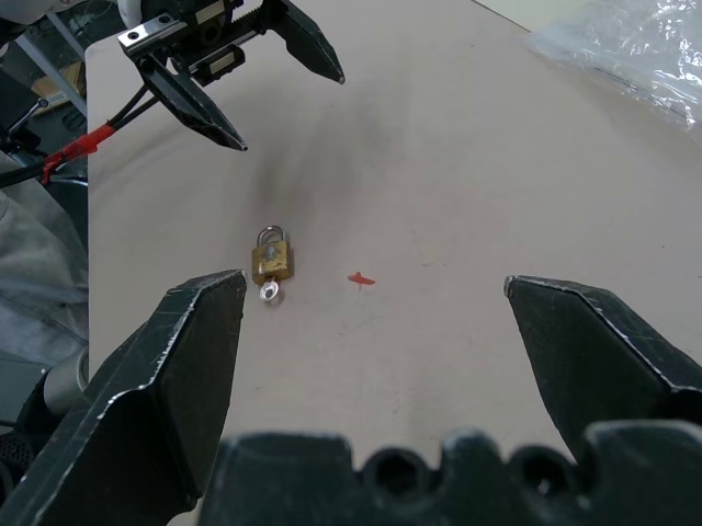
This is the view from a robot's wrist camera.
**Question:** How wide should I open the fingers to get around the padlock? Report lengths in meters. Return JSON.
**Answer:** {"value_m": 0.025}

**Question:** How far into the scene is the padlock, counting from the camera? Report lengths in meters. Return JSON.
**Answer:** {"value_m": 0.262}

